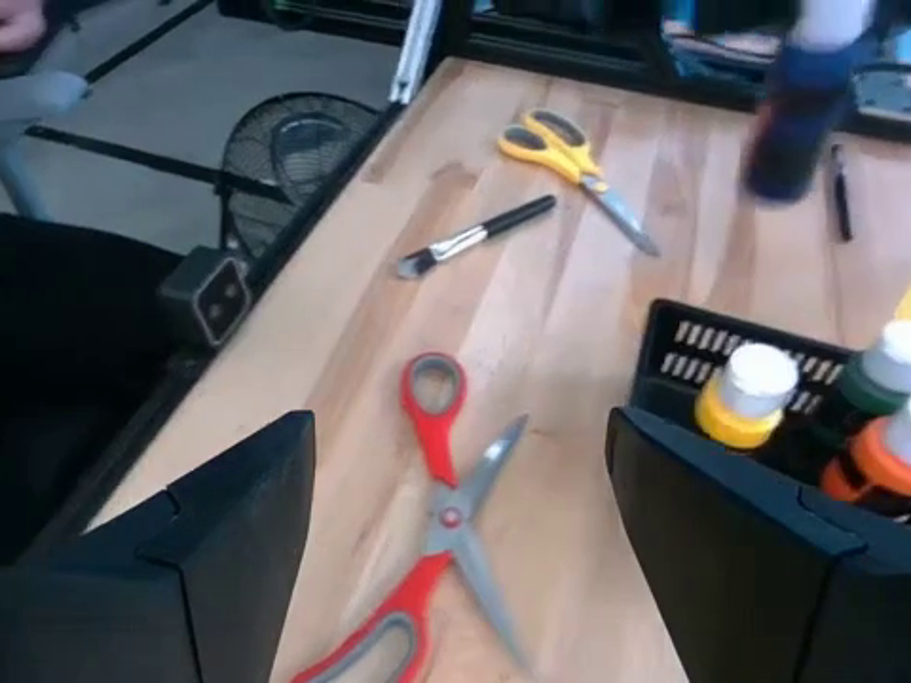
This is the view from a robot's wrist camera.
[request] How far across, left or right, is the orange paint bottle at pixel (x=896, y=465) from the jaws, in cm? Leave out the unit. Count right as positive.
[reply] +19.0
[request] How far does the hand have to reach forward to get level with the orange paint bottle at pixel (x=896, y=465), in cm? Leave out the unit.
[reply] 12.6
[request] If I want the jaws centered on the orange paint bottle at pixel (x=896, y=465) vertically in the wrist view, how far up or down do I go, in cm? Leave out the unit. Positive means down.
[reply] +8.4
[request] I'd like to know the vertical offset, gripper frame, from my fingers' line to the red scissors. Answer in cm. Leave out the unit. Count down as positive.
[reply] +14.6
